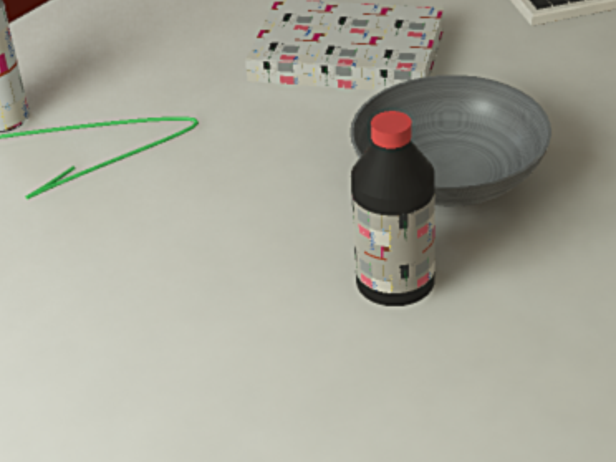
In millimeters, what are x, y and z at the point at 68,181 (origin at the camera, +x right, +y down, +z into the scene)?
(-226, -47, 1184)

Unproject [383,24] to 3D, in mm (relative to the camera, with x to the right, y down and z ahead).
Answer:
(79, -217, 1320)

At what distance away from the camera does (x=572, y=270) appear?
1043 millimetres

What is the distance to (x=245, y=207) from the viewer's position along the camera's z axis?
1.14m

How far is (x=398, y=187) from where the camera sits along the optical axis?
952mm

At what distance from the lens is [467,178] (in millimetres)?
1142

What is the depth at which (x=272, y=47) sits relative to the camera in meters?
1.30

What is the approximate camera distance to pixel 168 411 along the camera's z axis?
94.8cm

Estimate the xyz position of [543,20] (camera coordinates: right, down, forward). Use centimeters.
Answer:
(25.1, -22.4, 134.5)

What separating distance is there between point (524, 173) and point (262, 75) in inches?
13.27

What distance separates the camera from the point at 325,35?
4.296 ft

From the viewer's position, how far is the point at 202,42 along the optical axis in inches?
53.84

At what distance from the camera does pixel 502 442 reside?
90.5cm
